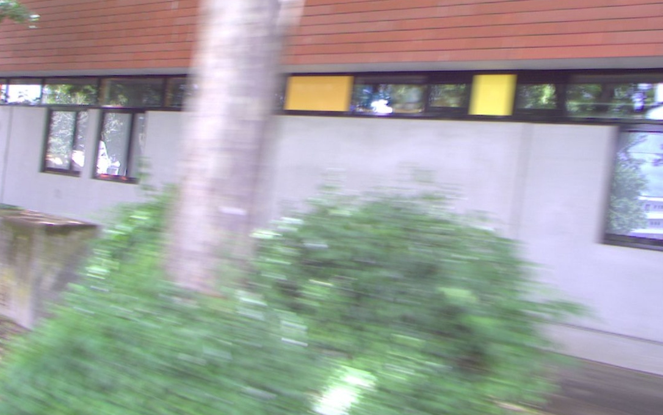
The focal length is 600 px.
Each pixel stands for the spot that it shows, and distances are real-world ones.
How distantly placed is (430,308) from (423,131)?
6.15 meters

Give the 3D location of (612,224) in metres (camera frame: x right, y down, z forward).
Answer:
(3.75, 0.22, 8.09)

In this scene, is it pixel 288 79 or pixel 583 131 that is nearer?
pixel 288 79

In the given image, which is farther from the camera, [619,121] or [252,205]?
[619,121]

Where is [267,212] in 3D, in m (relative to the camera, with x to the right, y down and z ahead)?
(-0.37, 0.03, 3.48)

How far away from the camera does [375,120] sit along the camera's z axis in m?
9.97

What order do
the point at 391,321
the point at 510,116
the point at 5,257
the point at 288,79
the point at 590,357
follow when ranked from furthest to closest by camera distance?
1. the point at 510,116
2. the point at 590,357
3. the point at 5,257
4. the point at 391,321
5. the point at 288,79

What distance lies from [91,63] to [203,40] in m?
10.8

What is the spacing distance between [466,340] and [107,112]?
38.8 feet

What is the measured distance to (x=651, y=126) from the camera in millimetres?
7999

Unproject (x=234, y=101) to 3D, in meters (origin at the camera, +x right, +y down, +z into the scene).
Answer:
(-0.53, -0.56, 3.32)

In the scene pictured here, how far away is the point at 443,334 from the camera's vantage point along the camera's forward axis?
12.4 feet

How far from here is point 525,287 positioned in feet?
11.9

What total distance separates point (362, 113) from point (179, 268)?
734 cm

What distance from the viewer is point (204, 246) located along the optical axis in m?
3.26

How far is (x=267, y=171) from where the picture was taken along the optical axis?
11.2ft

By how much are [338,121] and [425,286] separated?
22.5ft

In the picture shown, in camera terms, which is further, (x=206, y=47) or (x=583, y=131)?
(x=583, y=131)

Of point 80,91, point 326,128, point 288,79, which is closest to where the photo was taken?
point 288,79

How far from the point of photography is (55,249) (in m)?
5.78

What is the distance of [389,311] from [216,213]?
1.30m

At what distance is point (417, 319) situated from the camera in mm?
3784

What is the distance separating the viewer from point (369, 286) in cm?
387
